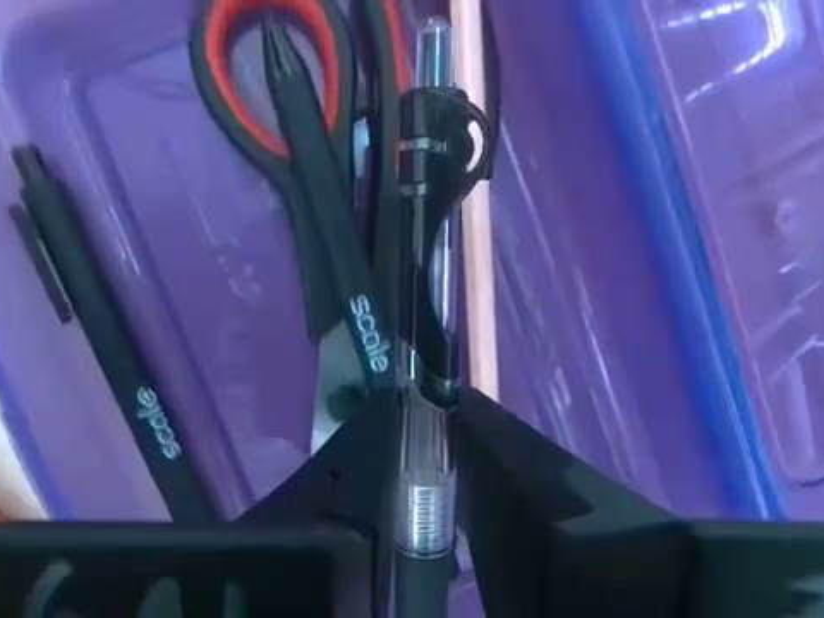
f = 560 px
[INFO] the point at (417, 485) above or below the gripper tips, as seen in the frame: below
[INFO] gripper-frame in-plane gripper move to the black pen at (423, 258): left by 1 millimetre and up by 30 millimetres
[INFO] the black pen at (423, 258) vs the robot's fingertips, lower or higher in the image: higher
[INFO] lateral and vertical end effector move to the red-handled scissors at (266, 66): left by 35 millimetres and up by 64 millimetres
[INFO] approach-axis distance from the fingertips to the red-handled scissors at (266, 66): 49 millimetres
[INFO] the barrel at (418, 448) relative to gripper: left by 2 millimetres, down by 2 millimetres and back by 11 millimetres
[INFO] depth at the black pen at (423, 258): 98 millimetres
